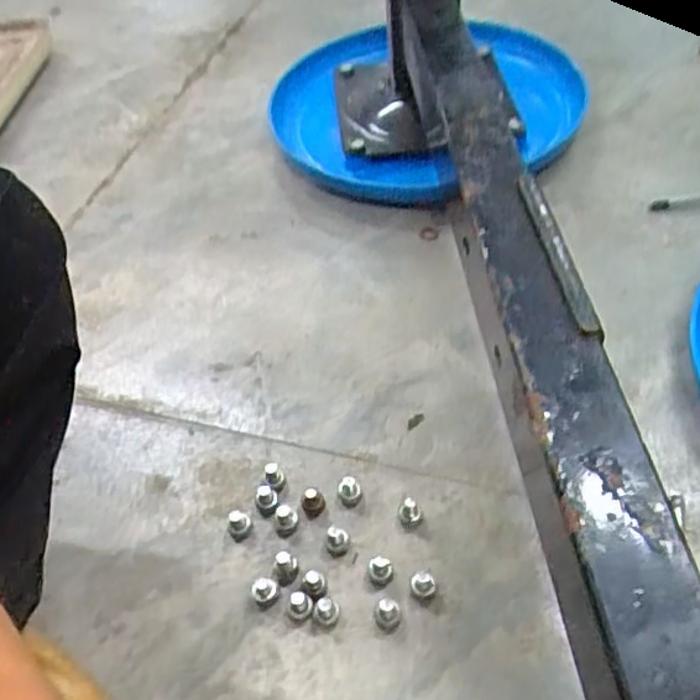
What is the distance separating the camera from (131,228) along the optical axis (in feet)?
2.004

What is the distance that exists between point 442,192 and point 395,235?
5.4cm

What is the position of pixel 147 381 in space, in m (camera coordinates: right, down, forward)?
(-0.146, 0.023, 0.501)

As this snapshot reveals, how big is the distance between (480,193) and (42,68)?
65.3cm

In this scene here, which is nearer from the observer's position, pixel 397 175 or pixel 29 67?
pixel 397 175

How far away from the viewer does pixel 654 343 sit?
0.488 meters

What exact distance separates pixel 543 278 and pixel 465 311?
0.166 metres

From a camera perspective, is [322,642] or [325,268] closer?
[322,642]

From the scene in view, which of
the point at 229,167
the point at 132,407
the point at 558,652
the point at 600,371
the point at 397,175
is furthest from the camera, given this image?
the point at 229,167

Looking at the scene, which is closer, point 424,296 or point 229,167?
point 424,296

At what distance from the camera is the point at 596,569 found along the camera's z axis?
0.251m

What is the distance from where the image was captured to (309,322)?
20.58 inches

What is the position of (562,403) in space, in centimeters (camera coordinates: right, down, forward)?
(9.0, 2.3, 29.4)

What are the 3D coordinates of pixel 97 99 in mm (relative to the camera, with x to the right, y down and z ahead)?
(-295, -292, 810)

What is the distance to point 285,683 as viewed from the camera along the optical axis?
1.177 feet

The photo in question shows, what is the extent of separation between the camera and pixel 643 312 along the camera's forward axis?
0.506 m

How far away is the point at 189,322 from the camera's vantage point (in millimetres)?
535

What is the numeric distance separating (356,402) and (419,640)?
160mm

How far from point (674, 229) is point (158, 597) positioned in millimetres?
466

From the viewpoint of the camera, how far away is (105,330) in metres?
0.539

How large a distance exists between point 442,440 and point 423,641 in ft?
0.410

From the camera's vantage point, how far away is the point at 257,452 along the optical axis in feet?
1.488

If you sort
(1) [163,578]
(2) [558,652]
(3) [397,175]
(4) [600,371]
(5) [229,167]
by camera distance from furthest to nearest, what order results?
(5) [229,167] → (3) [397,175] → (1) [163,578] → (2) [558,652] → (4) [600,371]
